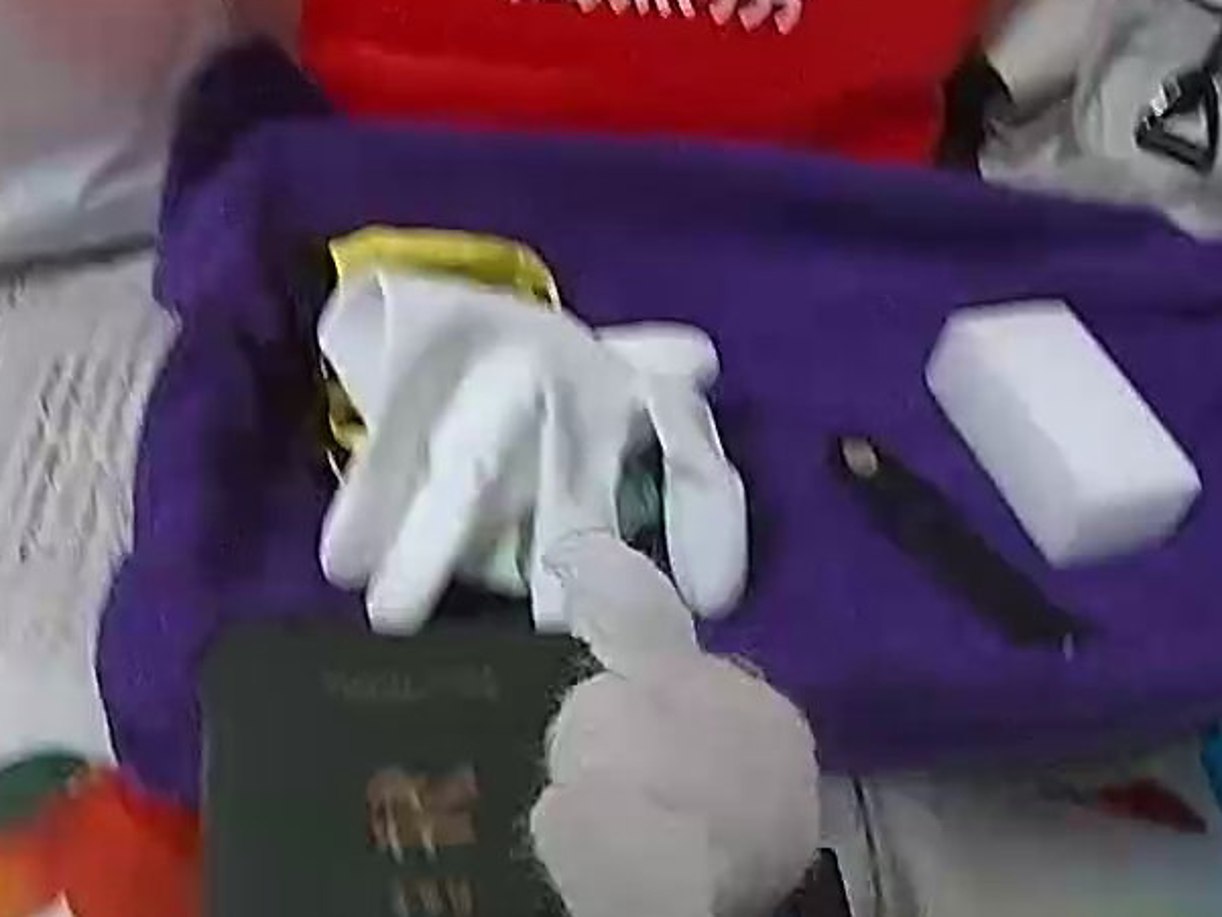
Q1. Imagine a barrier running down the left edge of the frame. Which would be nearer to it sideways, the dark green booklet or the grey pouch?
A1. the dark green booklet

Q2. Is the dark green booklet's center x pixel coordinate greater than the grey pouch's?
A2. no

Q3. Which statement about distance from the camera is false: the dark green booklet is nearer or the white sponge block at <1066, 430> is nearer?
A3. the white sponge block is nearer

